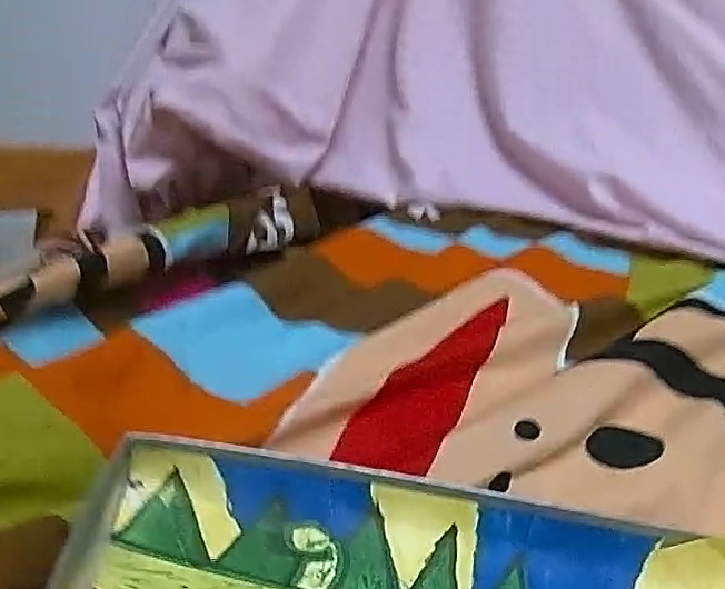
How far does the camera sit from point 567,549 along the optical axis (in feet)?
1.255

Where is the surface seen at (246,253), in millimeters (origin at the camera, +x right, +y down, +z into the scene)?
(-96, -36, 684)

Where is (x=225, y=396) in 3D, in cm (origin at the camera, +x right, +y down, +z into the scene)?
(-7.3, 5.2, 43.5)

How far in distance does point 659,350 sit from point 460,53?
1.335 feet

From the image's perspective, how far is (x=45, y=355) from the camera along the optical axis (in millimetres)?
452

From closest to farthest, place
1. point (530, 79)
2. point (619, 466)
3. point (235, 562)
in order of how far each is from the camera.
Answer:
point (235, 562), point (619, 466), point (530, 79)

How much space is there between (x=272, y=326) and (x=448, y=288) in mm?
121

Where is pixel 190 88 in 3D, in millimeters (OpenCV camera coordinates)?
(-151, -185, 700)

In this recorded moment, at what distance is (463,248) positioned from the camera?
1.951 feet

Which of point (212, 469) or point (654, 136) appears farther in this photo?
point (654, 136)

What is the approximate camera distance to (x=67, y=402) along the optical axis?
383 mm

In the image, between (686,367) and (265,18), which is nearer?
(686,367)

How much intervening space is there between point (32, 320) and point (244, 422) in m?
0.172

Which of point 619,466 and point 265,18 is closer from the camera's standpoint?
point 619,466

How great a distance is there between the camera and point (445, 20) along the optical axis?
2.600 feet

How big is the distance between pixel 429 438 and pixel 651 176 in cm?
33.3

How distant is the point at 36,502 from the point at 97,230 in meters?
0.431

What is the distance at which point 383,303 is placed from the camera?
0.532 m

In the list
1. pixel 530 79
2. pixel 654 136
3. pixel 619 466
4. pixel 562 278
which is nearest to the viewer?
pixel 619 466

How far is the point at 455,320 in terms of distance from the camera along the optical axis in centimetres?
49.6

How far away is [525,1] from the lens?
75.2cm

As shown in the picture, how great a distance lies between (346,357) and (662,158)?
13.78 inches

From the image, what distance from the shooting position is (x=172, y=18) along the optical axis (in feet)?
2.539
